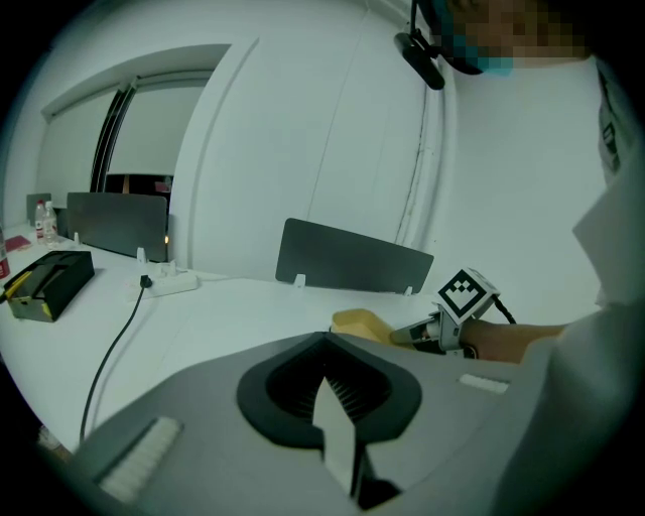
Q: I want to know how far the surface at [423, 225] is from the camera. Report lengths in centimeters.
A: 82.3 centimeters.
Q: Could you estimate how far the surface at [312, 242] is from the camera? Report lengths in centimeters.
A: 54.0 centimeters.
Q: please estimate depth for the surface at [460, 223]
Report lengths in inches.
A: 28.7 inches.
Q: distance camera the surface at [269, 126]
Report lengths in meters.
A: 0.472 meters.
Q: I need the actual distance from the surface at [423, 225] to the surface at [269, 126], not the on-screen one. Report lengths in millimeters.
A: 959 millimeters.
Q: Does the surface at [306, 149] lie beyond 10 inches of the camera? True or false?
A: True.
